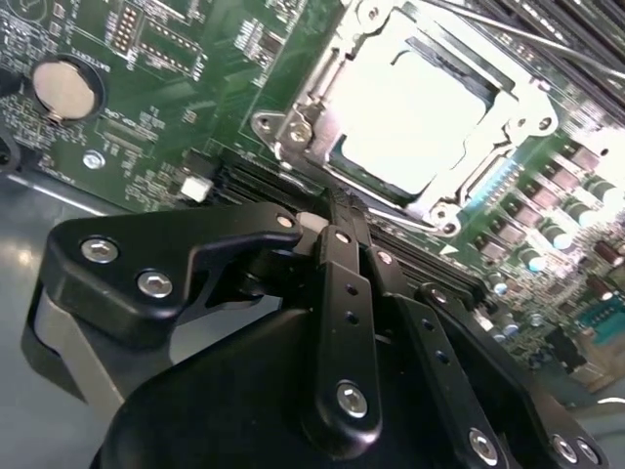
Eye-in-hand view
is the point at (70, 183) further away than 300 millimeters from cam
Nope

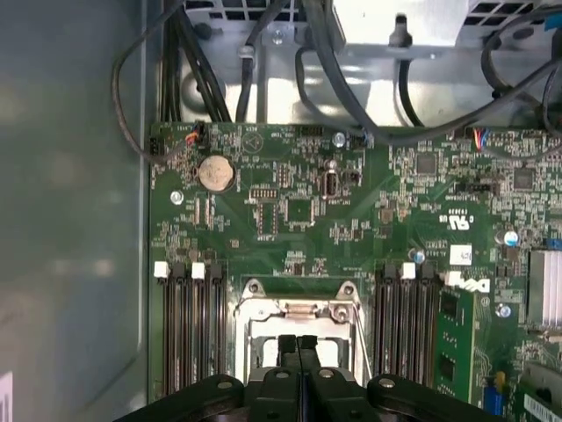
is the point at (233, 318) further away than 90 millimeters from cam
Yep

